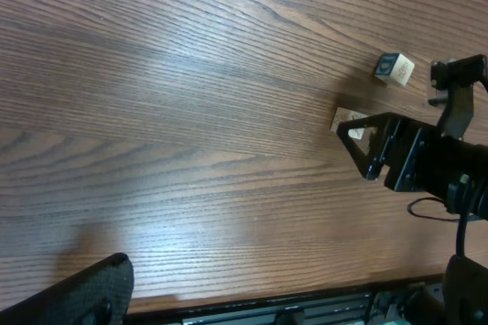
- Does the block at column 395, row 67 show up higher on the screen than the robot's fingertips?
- yes
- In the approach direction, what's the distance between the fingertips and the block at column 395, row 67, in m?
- 0.301 m
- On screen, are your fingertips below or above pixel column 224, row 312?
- above
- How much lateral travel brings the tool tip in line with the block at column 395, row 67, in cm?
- right by 13.5 cm
